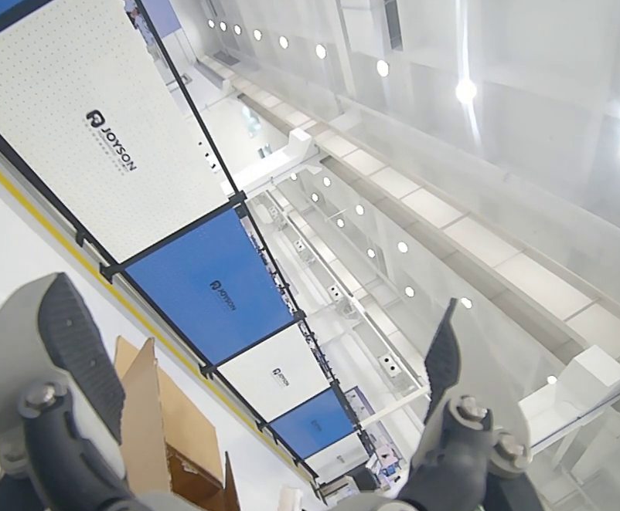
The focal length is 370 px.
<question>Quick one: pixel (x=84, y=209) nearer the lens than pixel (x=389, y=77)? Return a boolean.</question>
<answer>True</answer>
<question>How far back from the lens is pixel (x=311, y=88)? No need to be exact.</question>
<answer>Approx. 1025 cm</answer>
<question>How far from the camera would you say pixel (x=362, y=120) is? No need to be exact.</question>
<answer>Approx. 950 cm</answer>
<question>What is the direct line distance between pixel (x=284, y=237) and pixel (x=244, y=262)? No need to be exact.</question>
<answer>Approx. 682 cm</answer>
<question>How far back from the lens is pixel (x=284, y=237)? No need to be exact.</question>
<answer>Approx. 986 cm</answer>
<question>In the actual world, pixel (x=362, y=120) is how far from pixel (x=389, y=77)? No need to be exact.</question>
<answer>Approx. 140 cm</answer>
